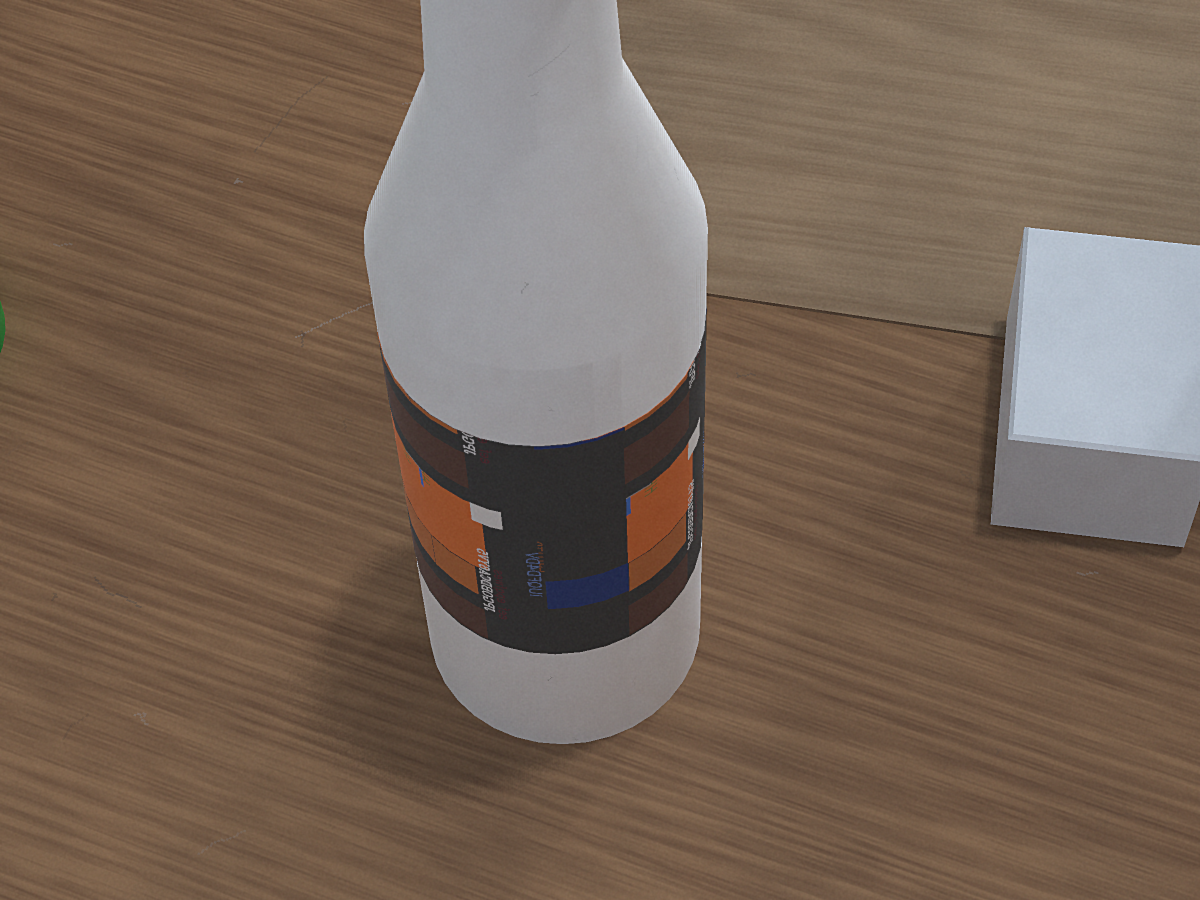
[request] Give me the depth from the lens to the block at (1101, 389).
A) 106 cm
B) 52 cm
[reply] B)
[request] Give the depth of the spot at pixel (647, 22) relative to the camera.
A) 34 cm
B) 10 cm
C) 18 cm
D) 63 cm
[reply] D)
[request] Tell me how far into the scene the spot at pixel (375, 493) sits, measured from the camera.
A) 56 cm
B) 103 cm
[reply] A)
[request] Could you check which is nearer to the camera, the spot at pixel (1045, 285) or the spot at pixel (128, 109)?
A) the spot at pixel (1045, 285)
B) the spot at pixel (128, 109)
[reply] A)
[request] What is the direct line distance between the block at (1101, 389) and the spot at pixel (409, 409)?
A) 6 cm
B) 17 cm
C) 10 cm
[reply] B)
